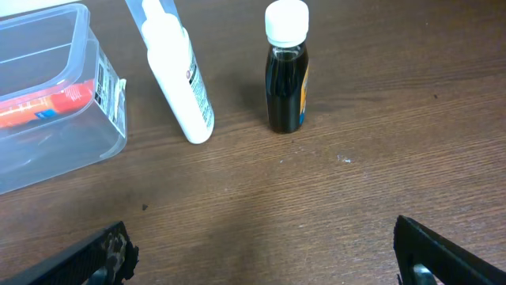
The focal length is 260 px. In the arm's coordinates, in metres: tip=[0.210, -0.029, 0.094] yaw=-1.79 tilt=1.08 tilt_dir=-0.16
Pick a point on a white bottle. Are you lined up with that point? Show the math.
White bottle: pixel (171, 56)
Going straight down, the gripper lands at: (267, 281)
Offset right in the picture ≈ -0.059 m
Offset up in the picture ≈ 0.129 m
Picture right, in the arm's axes = (cos(yaw), sin(yaw)) = (cos(-1.79), sin(-1.79)) = (-0.217, -0.976)
Picture up, in the arm's axes = (-sin(yaw), cos(yaw)) = (0.976, -0.217)
Move = offset right * picture right + offset up * picture up = -0.059 * (-0.217, -0.976) + 0.129 * (0.976, -0.217) = (0.139, 0.030) m
New position = tip + move = (0.210, -0.029) + (0.139, 0.030) = (0.349, 0.001) m
Distance to move = sqrt(0.139^2 + 0.030^2) = 0.142 m
Lined up (within 0.02 m)? 0.142 >= 0.02, so no
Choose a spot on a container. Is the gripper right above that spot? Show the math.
Container: pixel (64, 118)
Going straight down, the gripper lands at: (267, 281)
Offset right in the picture ≈ -0.154 m
Offset up in the picture ≈ 0.107 m
Picture right, in the arm's axes = (cos(yaw), sin(yaw)) = (cos(-1.79), sin(-1.79)) = (-0.217, -0.976)
Picture up, in the arm's axes = (-sin(yaw), cos(yaw)) = (0.976, -0.217)
Move = offset right * picture right + offset up * picture up = -0.154 * (-0.217, -0.976) + 0.107 * (0.976, -0.217) = (0.138, 0.127) m
New position = tip + move = (0.210, -0.029) + (0.138, 0.127) = (0.348, 0.098) m
Distance to move = sqrt(0.138^2 + 0.127^2) = 0.188 m
Lined up (within 0.02 m)? 0.188 >= 0.02, so no
